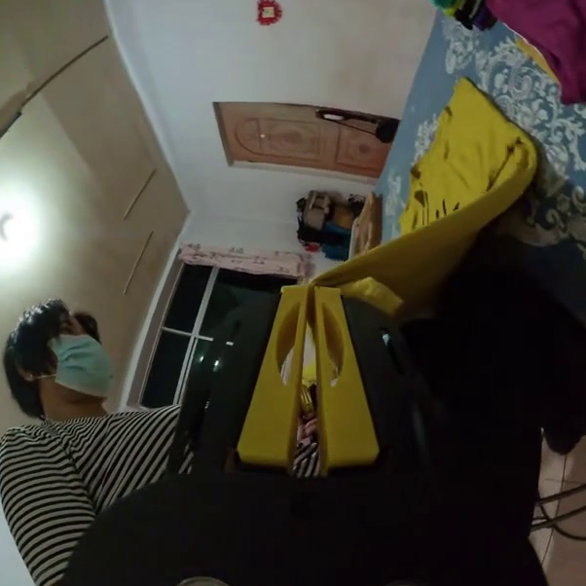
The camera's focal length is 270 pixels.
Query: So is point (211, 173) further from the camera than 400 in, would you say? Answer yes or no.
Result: no
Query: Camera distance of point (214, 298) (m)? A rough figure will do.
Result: 5.25 m
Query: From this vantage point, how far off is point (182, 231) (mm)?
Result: 5467 mm
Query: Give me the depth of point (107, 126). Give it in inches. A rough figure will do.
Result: 111 in
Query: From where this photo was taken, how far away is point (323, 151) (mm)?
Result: 3822 mm
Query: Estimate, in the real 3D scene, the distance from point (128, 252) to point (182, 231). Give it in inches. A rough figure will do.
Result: 64 in
